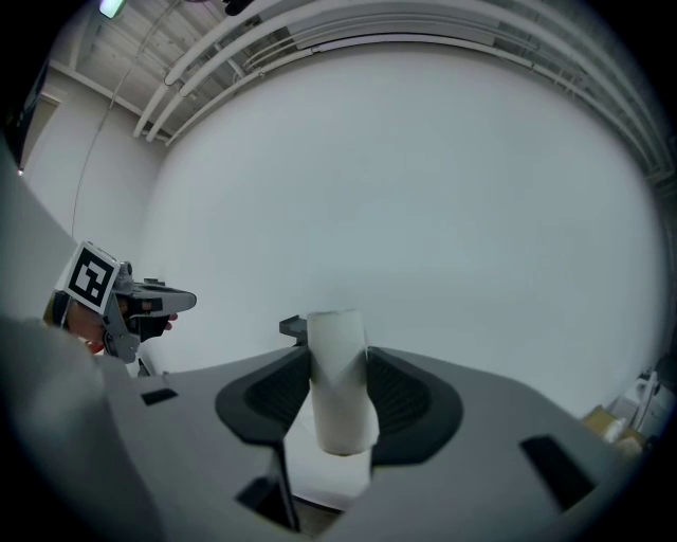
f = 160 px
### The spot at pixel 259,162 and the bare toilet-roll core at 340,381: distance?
0.681 meters

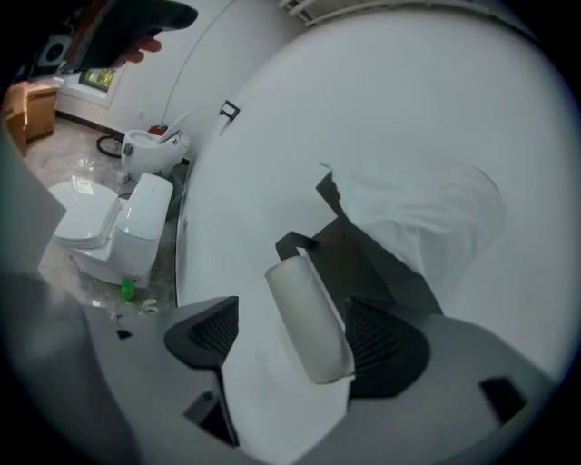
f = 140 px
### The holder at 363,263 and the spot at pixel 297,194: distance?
0.153 meters

